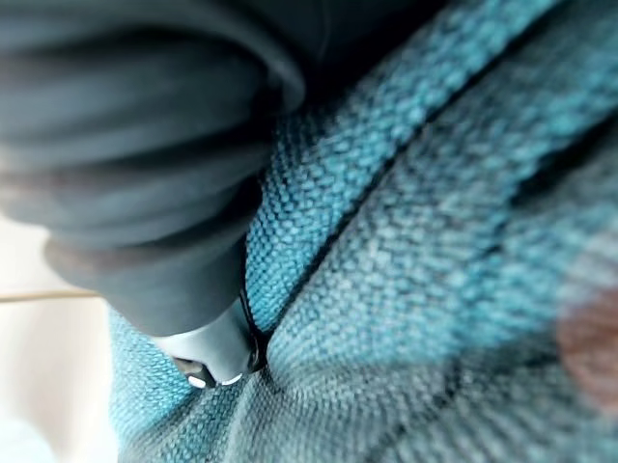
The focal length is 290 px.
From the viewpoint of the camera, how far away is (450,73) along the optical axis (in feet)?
0.12

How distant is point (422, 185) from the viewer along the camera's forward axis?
0.132 feet

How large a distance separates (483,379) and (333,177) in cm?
3.7

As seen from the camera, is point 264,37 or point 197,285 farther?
point 197,285

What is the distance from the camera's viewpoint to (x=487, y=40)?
3.5 cm

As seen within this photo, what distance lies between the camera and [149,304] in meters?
0.06

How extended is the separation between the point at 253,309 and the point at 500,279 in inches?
2.03

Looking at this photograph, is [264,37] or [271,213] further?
[271,213]

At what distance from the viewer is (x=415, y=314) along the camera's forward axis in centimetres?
4.3

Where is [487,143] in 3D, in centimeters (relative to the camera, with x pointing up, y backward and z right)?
(1.2, -3.5, 2.2)

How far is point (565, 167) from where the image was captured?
0.03 m

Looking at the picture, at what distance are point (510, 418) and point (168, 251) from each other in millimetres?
56

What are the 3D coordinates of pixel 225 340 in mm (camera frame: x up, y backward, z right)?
(-24, -73, -19)

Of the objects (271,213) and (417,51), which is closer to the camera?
(417,51)

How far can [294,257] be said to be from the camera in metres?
0.06

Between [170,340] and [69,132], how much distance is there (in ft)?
0.17

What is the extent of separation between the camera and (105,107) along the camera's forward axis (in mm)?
36

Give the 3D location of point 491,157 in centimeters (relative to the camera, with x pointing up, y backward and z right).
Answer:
(1.0, -3.5, 2.3)

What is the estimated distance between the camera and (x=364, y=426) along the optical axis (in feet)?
0.15

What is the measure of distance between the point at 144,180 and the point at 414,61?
0.04 metres

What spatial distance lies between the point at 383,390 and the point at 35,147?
62 mm
